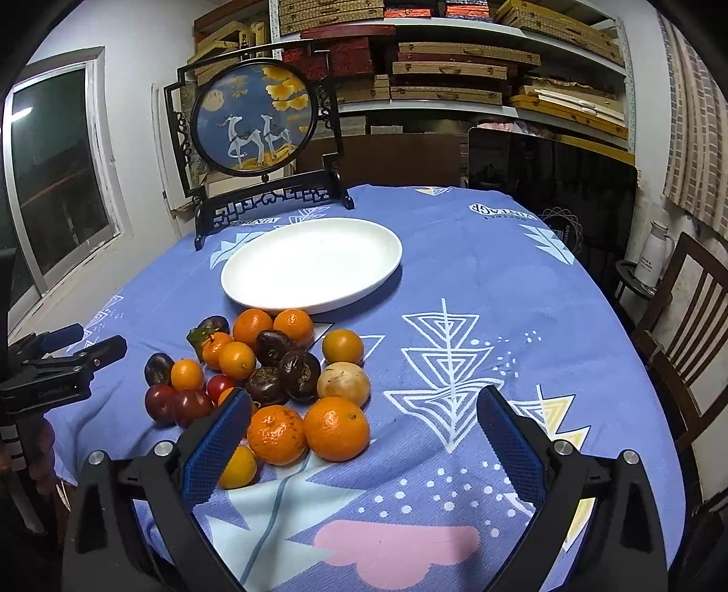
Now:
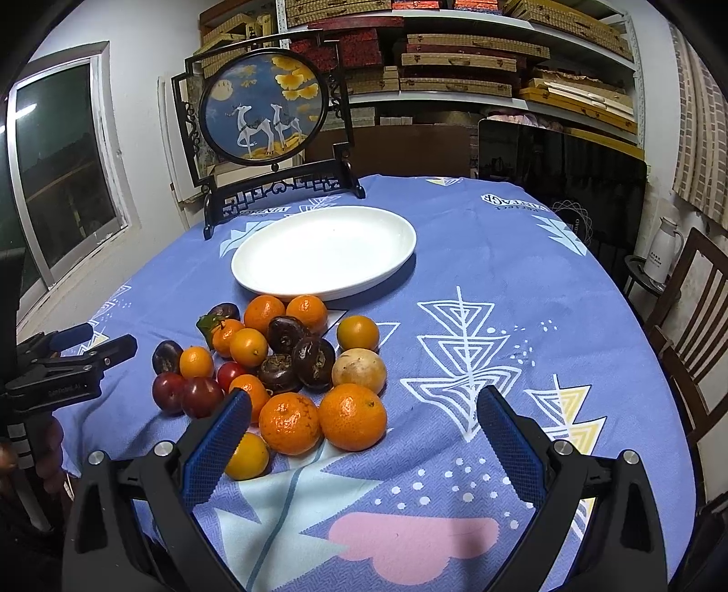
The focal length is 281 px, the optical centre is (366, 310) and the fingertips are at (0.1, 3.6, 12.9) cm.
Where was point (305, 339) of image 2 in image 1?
[291, 352]
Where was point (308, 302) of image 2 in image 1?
[294, 316]
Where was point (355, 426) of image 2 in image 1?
[338, 438]
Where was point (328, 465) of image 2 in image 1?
[313, 475]
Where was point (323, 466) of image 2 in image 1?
[308, 476]
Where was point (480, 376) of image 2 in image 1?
[462, 388]
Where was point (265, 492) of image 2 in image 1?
[254, 500]
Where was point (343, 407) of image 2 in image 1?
[326, 420]
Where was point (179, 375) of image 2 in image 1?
[171, 386]
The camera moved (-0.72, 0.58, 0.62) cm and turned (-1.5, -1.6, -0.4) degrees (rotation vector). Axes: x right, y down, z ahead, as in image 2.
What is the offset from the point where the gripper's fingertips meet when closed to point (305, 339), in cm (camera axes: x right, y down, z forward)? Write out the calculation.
Same point in image 1: (291, 352)
Lens distortion: small
With the camera's turn undone = (291, 352) rotated by (1.5, 1.6, 0.4) degrees = (299, 344)
Parallax in x = 299 - 305 = -6 px, too small to triangulate
Estimated depth: about 22.2 cm
Right of the camera = (x - centre x) * depth / focal length = (305 - 366) * 22.2 / 281 = -4.8 cm
Down from the camera = (y - centre y) * depth / focal length = (339 - 310) * 22.2 / 281 = 2.3 cm
Offset = (right, down, depth) - fingertips = (-4.8, 2.3, 22.2) - (0.1, 3.6, 12.9) = (-4.9, -1.3, 9.3) cm
Between the fingers? no
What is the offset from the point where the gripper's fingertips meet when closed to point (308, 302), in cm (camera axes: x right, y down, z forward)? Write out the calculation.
Same point in image 1: (294, 316)
Lens distortion: small
With the camera's turn undone = (294, 316) rotated by (1.5, 1.6, 0.4) degrees = (302, 308)
Parallax in x = 302 - 308 = -6 px, too small to triangulate
Estimated depth: about 26.6 cm
Right of the camera = (x - centre x) * depth / focal length = (308 - 366) * 26.6 / 281 = -5.5 cm
Down from the camera = (y - centre y) * depth / focal length = (302 - 310) * 26.6 / 281 = -0.8 cm
Offset = (right, down, depth) - fingertips = (-5.5, -0.8, 26.6) - (0.1, 3.6, 12.9) = (-5.6, -4.4, 13.7) cm
Between the fingers? no
